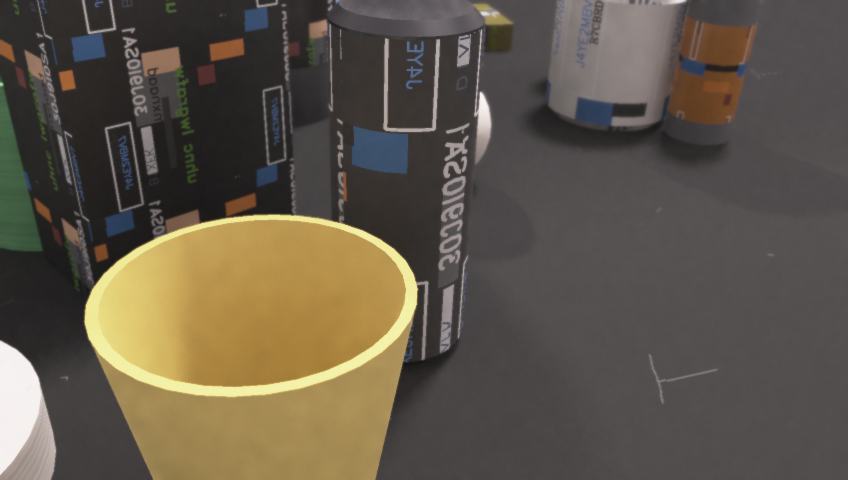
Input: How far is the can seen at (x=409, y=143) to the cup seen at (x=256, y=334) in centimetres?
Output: 7.9 cm
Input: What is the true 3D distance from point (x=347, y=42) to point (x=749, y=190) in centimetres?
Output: 30.9 cm
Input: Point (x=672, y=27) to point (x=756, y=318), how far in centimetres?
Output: 24.0 cm
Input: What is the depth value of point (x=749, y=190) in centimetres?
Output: 45.5 cm
